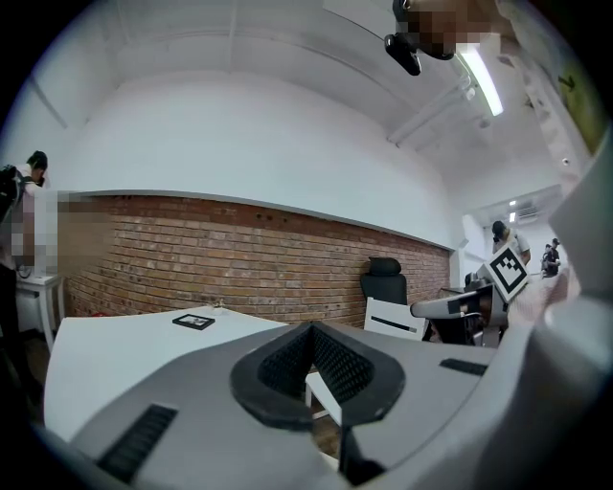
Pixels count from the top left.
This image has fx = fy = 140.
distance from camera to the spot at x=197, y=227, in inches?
31.9 in
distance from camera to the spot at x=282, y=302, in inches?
37.2 in
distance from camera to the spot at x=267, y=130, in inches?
36.3 in
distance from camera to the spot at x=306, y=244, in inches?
42.2 in
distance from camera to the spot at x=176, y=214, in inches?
29.9 in
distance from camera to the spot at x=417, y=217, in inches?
58.6 in
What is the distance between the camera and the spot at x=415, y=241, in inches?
63.5 in
